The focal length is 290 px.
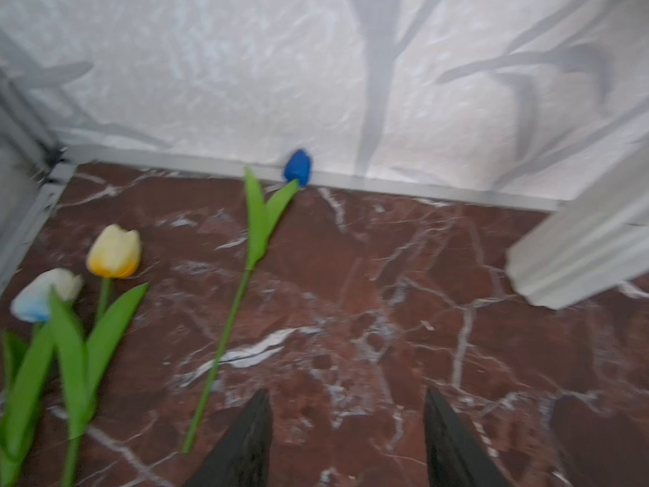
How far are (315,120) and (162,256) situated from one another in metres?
0.216

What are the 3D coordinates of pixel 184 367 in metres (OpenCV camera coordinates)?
(-0.120, 0.101, 0.266)

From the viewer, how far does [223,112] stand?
343 millimetres

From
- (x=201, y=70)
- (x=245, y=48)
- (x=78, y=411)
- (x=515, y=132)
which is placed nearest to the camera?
(x=78, y=411)

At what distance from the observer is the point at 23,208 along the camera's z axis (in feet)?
1.184

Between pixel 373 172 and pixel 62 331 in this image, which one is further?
pixel 373 172

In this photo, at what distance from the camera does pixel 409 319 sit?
301 mm

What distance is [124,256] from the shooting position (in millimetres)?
280

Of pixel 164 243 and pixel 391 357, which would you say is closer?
pixel 391 357

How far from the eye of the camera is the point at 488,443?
0.253m

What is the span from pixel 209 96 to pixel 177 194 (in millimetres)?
108

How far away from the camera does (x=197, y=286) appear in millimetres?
301

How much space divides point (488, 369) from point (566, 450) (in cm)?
8.9

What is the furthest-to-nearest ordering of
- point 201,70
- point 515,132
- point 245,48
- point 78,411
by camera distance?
point 515,132
point 201,70
point 245,48
point 78,411

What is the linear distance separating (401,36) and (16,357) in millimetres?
415

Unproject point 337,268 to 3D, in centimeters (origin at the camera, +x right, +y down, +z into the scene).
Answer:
(1.7, 2.5, 32.2)

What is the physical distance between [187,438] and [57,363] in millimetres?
125

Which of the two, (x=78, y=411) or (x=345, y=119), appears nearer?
(x=78, y=411)

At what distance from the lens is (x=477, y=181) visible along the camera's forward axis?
40.8 cm

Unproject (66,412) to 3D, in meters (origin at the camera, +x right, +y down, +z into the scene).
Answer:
(-0.200, 0.123, 0.247)

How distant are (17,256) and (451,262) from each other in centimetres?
44.8

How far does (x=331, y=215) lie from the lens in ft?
1.159

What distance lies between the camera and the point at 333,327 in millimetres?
291
